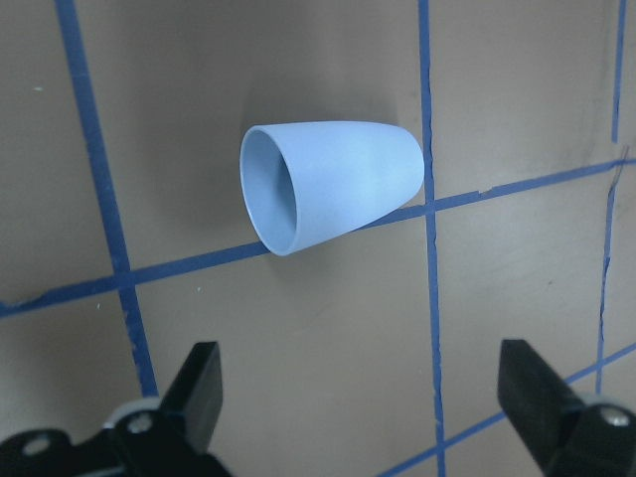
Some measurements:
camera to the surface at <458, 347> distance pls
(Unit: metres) 0.434m
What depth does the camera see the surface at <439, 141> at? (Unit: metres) 0.379m
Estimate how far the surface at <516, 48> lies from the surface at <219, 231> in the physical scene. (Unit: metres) 0.294m
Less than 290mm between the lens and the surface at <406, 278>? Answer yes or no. no
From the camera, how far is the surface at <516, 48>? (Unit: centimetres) 39.6cm
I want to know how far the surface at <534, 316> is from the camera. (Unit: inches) 18.7in
